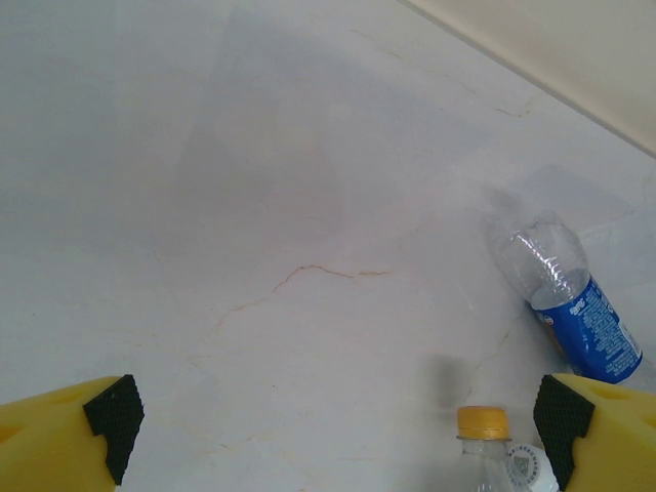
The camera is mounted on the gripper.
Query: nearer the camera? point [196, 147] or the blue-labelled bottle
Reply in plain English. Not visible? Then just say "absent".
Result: Point [196, 147] is nearer the lens.
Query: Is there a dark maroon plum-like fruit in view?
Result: no
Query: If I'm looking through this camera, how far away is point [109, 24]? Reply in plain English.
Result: Approximately 9.8in.
